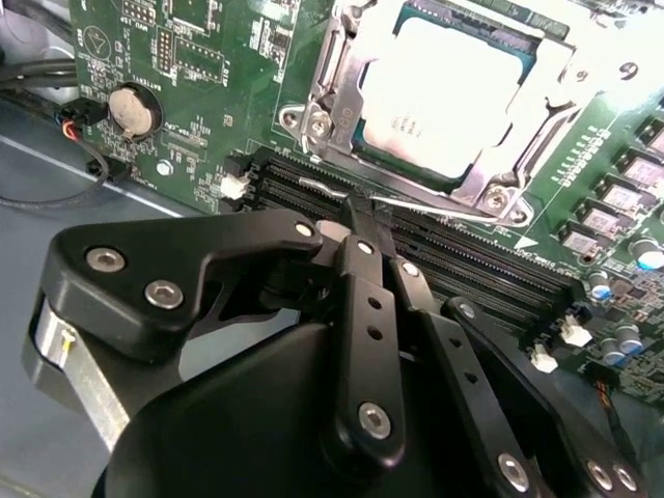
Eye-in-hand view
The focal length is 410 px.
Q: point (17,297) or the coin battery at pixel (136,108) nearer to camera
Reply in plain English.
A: Looking at point (17,297) and the coin battery at pixel (136,108), what sits nearer the lens is point (17,297).
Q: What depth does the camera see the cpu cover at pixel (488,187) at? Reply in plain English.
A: The camera is separated from the cpu cover at pixel (488,187) by 146 mm.
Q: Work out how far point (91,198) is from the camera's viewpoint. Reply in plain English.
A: The z-distance from the camera to point (91,198) is 187 mm.
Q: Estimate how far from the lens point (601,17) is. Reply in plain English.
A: The camera's distance to point (601,17) comes out to 112 mm.
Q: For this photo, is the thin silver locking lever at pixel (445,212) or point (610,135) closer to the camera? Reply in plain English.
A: Comparing the thin silver locking lever at pixel (445,212) with point (610,135), the nearer to the camera is point (610,135).
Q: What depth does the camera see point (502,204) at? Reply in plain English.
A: Relative to the camera, point (502,204) sits at a depth of 149 mm.
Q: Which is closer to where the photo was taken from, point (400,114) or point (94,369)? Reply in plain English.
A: Of point (400,114) and point (94,369), the shallower in depth is point (94,369).
